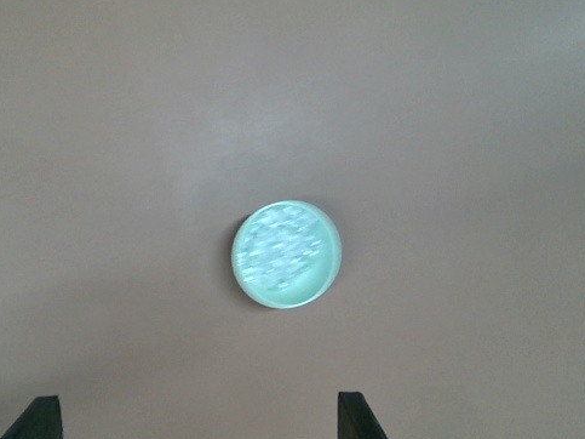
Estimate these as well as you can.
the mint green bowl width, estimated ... 5.6 inches
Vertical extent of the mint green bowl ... 1.9 inches
